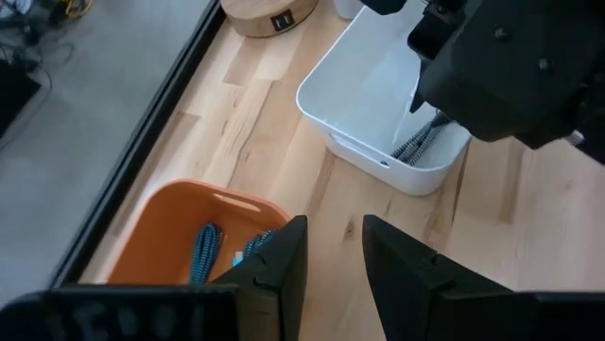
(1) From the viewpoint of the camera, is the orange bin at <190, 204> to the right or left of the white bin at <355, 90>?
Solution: left
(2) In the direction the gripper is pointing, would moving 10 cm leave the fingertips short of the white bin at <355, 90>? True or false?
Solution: True.
